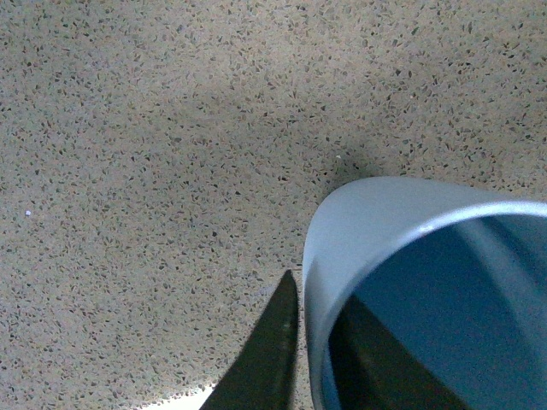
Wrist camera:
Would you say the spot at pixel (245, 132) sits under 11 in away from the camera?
Yes
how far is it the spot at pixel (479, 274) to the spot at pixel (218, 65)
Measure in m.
Roughly 0.159 m
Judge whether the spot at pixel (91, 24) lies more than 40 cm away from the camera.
No
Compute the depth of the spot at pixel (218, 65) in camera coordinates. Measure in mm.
Roughly 182 mm
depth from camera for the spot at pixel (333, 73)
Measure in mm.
Roughly 179 mm
